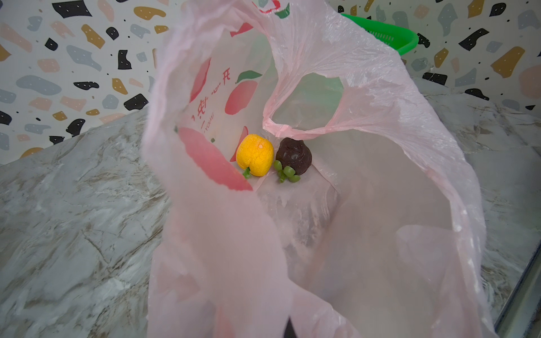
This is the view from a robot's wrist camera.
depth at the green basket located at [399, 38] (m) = 0.428
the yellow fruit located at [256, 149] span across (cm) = 5.9
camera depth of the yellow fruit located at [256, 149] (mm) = 297
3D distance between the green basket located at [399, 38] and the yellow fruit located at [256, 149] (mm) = 425
